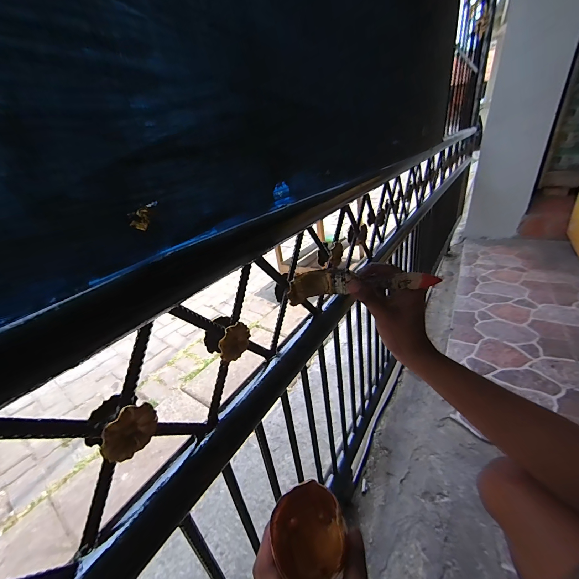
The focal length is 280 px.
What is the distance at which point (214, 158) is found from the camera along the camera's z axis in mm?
217

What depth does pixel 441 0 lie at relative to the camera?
770 millimetres

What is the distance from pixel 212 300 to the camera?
2.068 m

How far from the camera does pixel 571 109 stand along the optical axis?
73.47 inches

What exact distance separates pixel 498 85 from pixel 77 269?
2697mm

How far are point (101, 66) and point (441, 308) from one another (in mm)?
1577

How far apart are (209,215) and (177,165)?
1.69 inches

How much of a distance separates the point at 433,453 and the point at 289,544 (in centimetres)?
69.7

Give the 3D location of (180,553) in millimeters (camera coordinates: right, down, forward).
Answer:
(-304, 740, 793)

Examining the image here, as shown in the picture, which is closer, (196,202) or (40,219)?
(40,219)

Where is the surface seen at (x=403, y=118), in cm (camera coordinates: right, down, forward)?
(27.4, -41.0, 67.9)

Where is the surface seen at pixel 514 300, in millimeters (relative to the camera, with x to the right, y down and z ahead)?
(1100, 51, 1385)

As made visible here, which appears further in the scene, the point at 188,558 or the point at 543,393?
the point at 543,393

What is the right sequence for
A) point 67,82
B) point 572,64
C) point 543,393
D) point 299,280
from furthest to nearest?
point 572,64 → point 543,393 → point 299,280 → point 67,82

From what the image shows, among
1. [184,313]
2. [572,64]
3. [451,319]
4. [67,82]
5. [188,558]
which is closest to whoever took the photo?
[67,82]

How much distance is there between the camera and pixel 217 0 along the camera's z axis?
189mm

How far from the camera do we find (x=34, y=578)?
18.7 centimetres

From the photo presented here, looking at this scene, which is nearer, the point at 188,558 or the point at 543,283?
the point at 188,558

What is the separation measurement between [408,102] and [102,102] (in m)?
0.755

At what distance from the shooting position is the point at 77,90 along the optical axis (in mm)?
140

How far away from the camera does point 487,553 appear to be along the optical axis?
0.604 m

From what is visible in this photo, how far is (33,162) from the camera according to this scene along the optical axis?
13.2 cm

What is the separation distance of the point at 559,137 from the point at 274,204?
266.7 centimetres
